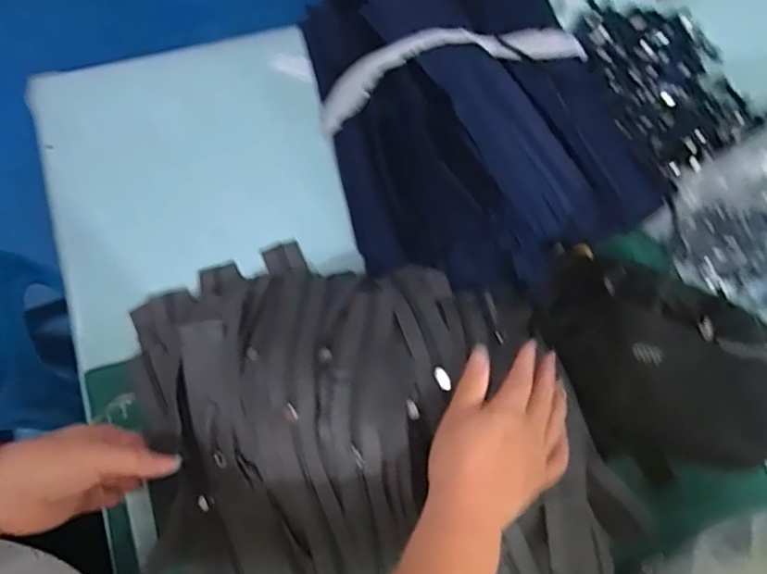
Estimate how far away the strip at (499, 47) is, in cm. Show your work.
Endpoints: (321, 117), (576, 38)
True size ≈ 27.6 cm
Size in pixels = √((576 − 321)² + (117 − 38)²) = 267 px
Focal length ≈ 590 px
Depth = focal length × true size ÷ size in pixels = 590 × 27.6 ÷ 267 = 61.0 cm
